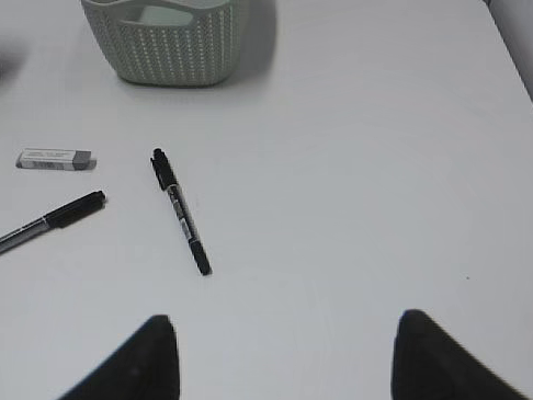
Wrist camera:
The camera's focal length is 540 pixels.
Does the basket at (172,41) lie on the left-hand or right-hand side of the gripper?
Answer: Left!
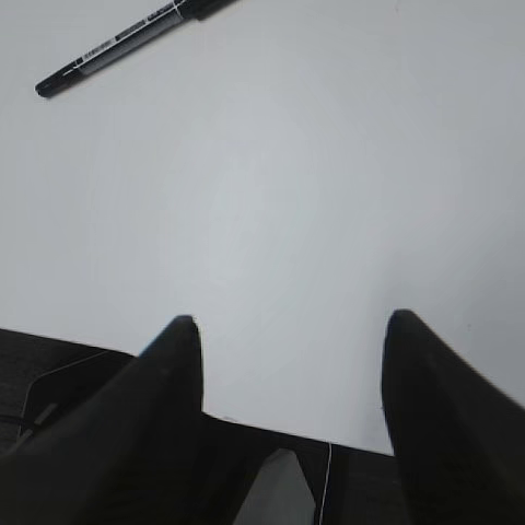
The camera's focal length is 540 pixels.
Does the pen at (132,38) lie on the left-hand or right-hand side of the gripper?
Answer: Left!
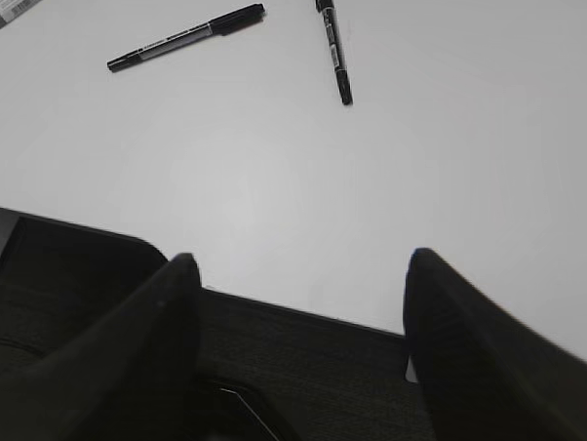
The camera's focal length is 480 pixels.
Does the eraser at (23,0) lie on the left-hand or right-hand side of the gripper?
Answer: Left!
